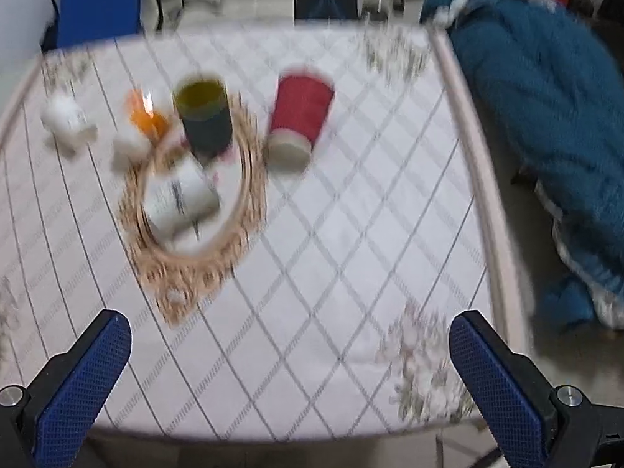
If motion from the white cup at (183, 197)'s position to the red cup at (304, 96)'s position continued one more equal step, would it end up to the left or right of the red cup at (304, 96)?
right

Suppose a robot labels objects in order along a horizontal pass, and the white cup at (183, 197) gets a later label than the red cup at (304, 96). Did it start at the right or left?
right

